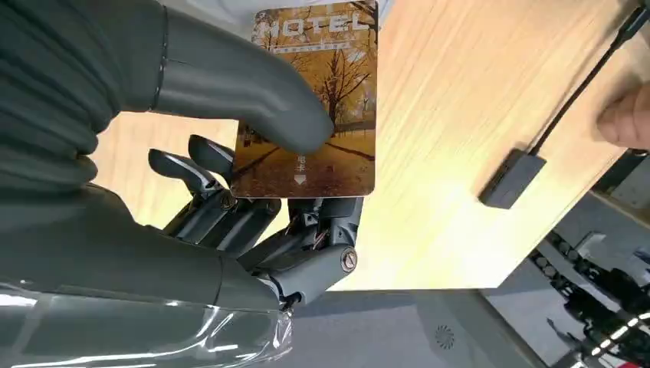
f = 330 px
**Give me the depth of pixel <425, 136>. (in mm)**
approximately 281mm

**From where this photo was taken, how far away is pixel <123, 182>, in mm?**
approximately 223mm

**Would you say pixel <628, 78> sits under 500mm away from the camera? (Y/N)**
Y

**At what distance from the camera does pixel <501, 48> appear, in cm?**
approximately 26.0cm

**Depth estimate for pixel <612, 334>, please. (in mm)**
approximately 1618mm

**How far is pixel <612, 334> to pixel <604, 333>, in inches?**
approximately 1.3in

